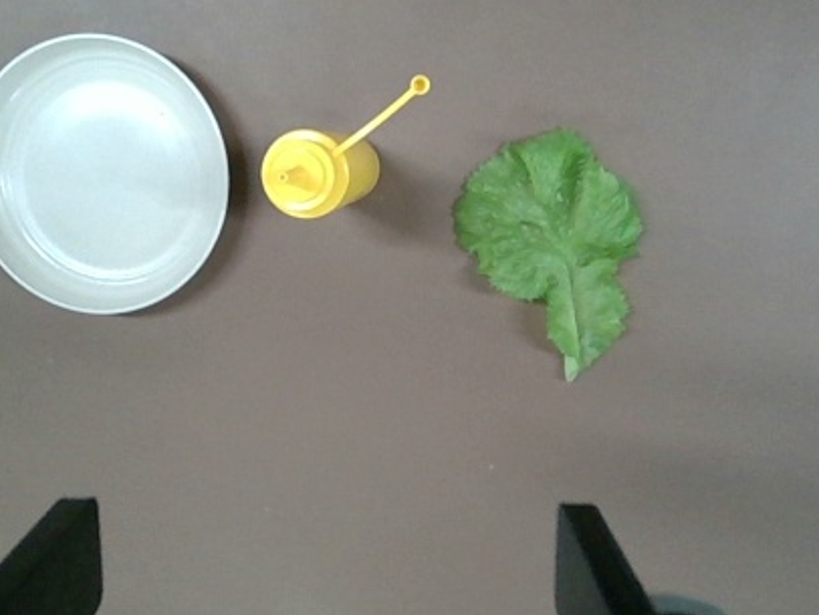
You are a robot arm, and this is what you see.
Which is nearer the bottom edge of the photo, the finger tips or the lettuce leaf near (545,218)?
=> The finger tips
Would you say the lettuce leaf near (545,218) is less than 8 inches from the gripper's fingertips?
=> No
